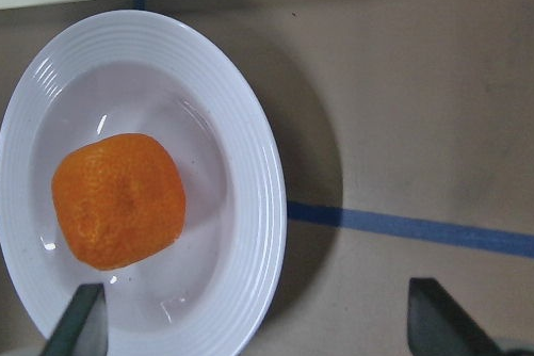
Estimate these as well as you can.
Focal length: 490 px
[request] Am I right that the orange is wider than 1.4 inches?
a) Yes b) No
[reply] a)
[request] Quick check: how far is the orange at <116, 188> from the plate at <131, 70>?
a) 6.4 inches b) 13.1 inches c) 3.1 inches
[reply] c)
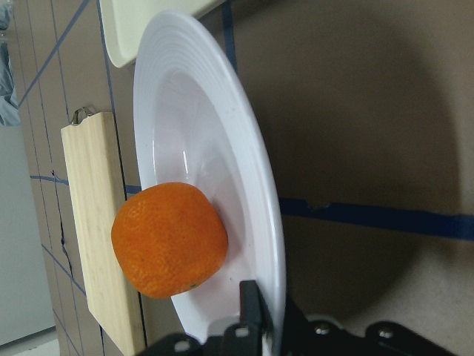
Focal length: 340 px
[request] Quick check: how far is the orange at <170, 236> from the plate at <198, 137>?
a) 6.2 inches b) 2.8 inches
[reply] b)
